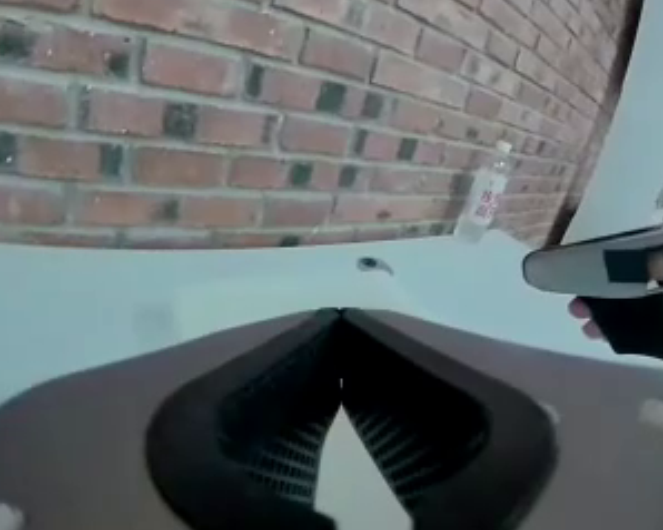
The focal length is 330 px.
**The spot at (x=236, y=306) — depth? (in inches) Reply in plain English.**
The spot at (x=236, y=306) lies at roughly 15.8 in from the camera.

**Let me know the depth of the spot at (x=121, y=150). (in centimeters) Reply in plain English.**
From the viewpoint of this photo, the spot at (x=121, y=150) is 32.9 cm away.

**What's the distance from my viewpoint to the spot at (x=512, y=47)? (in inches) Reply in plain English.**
The distance between the lens and the spot at (x=512, y=47) is 20.9 in.

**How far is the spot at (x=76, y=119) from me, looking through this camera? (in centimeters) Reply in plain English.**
The spot at (x=76, y=119) appears at a camera distance of 28.6 cm.

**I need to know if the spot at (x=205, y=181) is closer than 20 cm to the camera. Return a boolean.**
False

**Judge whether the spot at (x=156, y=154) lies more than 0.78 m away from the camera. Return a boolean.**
False

